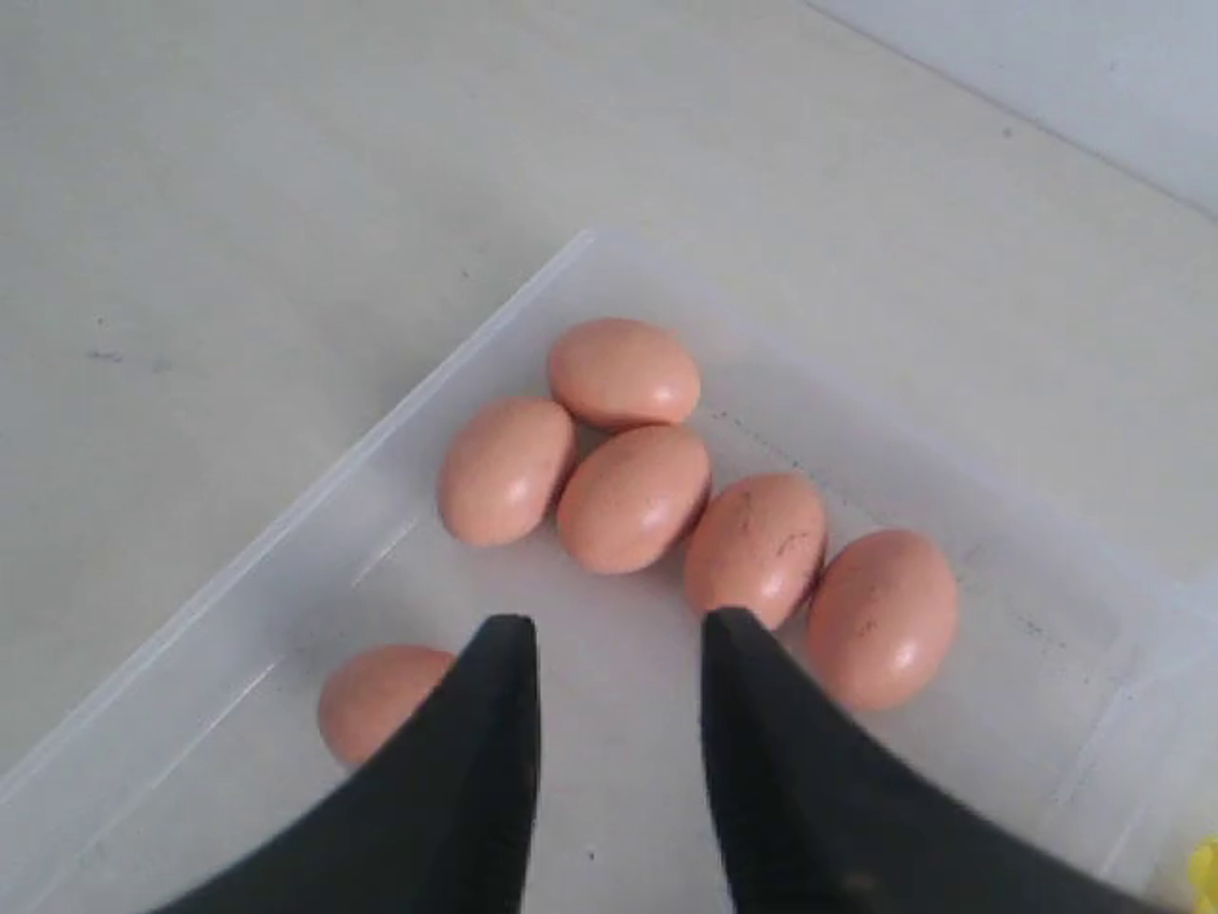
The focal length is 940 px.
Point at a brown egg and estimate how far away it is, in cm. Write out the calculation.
Pixel: (882, 619)
Edges: (882, 530), (882, 709)
Size in pixels = 709 - 530 = 179 px
Physical size ≈ 5.4 cm
Depth = focal length · physical size / size in pixels = 940 · 5.4 / 179 = 28.4 cm
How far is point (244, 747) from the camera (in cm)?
31.7
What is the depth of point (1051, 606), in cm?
32.8
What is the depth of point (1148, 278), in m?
0.390
